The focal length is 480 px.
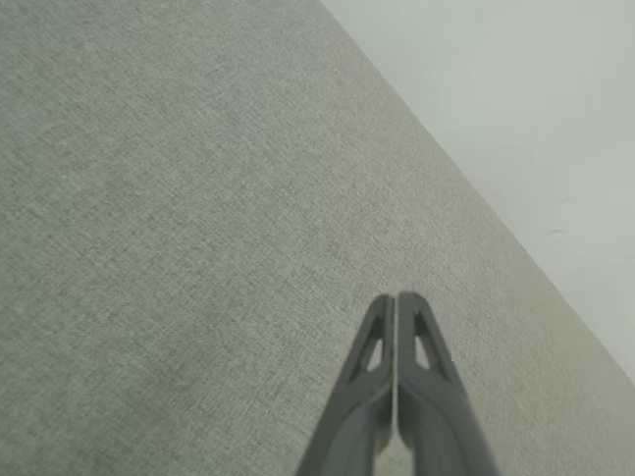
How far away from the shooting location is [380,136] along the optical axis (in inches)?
13.23

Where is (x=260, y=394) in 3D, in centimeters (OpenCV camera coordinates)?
(-2.0, 5.6, 16.8)

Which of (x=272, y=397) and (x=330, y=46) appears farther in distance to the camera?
(x=330, y=46)

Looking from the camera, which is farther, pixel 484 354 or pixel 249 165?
pixel 484 354

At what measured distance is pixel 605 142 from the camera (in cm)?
54.0

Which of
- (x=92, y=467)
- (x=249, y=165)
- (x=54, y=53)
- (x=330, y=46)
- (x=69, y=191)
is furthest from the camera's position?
(x=330, y=46)

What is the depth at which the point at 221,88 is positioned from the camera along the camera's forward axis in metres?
0.244

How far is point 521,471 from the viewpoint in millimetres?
232

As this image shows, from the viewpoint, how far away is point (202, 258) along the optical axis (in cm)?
18.3

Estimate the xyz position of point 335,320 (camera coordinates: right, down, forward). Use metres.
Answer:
(0.008, 0.036, 0.206)

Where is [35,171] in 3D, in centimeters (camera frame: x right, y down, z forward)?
(-8.8, -2.0, 16.5)

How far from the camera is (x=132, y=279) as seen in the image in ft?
0.538

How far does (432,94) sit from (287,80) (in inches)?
13.60

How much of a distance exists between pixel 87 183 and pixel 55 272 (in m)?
0.036

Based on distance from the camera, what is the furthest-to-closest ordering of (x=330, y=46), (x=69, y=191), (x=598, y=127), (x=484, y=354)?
(x=598, y=127) → (x=330, y=46) → (x=484, y=354) → (x=69, y=191)

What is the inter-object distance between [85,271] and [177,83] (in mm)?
105

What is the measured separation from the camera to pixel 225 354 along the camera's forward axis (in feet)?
0.554

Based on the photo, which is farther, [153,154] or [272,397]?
[153,154]

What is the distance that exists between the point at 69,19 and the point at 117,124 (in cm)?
5.2

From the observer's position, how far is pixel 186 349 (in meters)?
0.162

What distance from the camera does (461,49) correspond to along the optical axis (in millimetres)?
550

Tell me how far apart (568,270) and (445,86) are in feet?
1.005

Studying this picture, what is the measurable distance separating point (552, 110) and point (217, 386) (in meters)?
0.533
